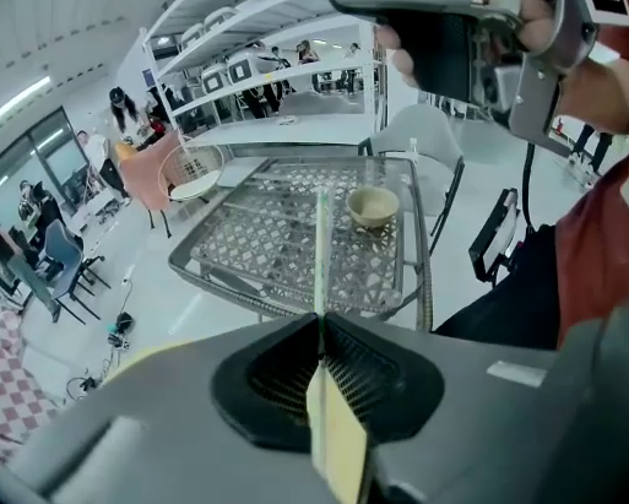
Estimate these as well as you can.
Say the depth of the small tan bowl at pixel <372, 206>. Roughly is fine.

About 444 mm from the camera.

Which is closest to the camera between point <186, 221> and point <248, 206>?

That would be point <248, 206>.

Is point <391, 112> nearer to the camera than point <247, 253>, or the other way round?

Looks like point <247, 253>.

How far is point <395, 238> from me, looking through this camera? Roughly is fine.

394 mm.

Quick one: depth of point <186, 276>? Roughly is fine.

Estimated at 412 mm.

How far is the small tan bowl at pixel <372, 206> to point <277, 282>? Roughly is fine.

Estimated: 292 mm.

How far does the camera sit from point <277, 282>? Roughly is fine.

It's 373 mm away.

Report the point-to-point distance between point <391, 112> and point <247, 253>. Roughly is fine.

1361 mm or so.

